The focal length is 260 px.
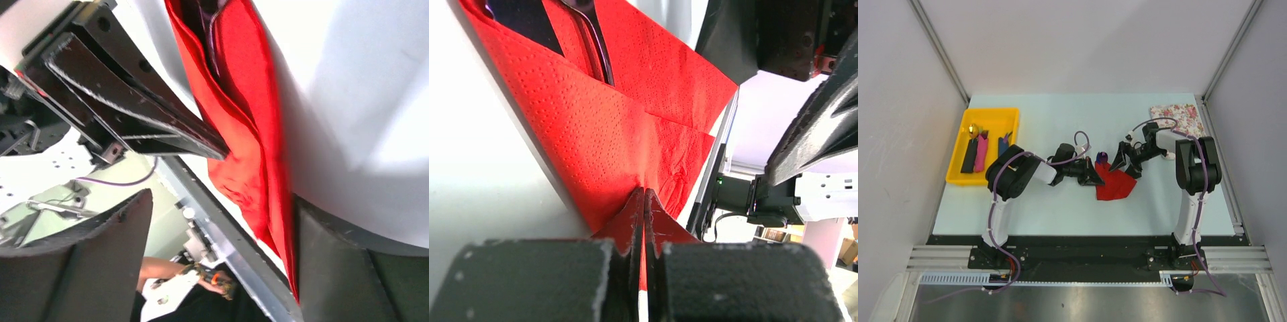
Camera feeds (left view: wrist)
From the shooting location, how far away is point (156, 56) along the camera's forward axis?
0.24 metres

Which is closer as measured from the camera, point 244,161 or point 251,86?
point 251,86

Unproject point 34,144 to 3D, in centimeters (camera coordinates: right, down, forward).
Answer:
(-19.3, -1.9, 27.3)

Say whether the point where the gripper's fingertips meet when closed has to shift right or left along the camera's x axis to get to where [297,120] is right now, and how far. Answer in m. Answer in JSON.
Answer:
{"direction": "right", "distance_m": 0.038}

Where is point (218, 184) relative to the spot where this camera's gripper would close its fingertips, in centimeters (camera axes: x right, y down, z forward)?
(0.2, 0.3, 8.6)

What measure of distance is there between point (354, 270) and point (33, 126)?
290 mm

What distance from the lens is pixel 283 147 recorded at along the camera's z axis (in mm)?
131

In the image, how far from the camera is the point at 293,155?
14.0 cm

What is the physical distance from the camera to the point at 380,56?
6.9 centimetres

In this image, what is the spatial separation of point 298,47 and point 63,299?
0.10m

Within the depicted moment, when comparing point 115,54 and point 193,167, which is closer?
point 115,54

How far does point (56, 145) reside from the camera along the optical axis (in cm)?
49.0

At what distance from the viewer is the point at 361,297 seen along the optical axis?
0.214 feet

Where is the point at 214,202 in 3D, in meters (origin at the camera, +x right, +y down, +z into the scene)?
(-0.005, 0.065, 0.430)

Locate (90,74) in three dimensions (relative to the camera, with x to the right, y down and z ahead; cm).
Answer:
(-7.6, -5.2, 15.4)

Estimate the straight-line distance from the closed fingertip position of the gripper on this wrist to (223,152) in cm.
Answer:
4.6

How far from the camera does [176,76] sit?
8.80 inches

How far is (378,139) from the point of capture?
8.6 centimetres

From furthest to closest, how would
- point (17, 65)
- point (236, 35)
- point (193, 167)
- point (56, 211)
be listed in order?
point (56, 211), point (193, 167), point (17, 65), point (236, 35)

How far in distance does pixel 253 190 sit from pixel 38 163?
17.61 inches

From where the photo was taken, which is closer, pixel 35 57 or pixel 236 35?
pixel 236 35

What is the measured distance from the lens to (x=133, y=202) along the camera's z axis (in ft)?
0.39

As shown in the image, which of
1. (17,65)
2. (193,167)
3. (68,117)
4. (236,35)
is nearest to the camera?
(236,35)

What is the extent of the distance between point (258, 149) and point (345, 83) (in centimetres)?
6.9

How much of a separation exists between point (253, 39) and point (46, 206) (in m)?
1.04

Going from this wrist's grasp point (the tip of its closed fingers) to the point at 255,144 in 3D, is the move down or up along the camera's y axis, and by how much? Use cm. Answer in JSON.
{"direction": "up", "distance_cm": 2.7}

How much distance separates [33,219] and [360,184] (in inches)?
43.94
